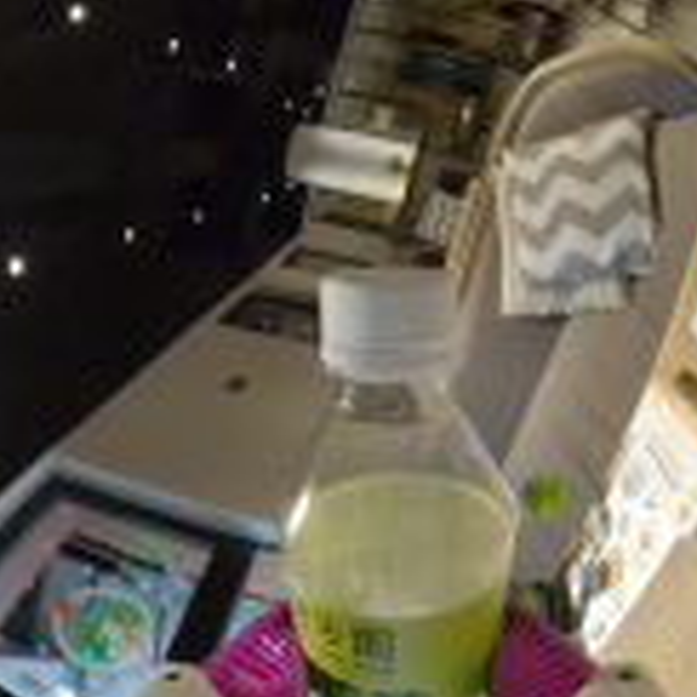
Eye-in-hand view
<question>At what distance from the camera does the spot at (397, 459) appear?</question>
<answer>9.1 cm</answer>
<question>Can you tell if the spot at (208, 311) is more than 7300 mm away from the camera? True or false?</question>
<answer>False</answer>
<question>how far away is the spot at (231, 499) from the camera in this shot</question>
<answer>201.6 cm</answer>
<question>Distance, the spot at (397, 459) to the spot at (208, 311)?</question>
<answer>410.9 cm</answer>
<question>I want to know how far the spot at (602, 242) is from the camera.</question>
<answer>99.5 cm</answer>
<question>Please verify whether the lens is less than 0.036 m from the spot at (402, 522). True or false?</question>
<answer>False</answer>
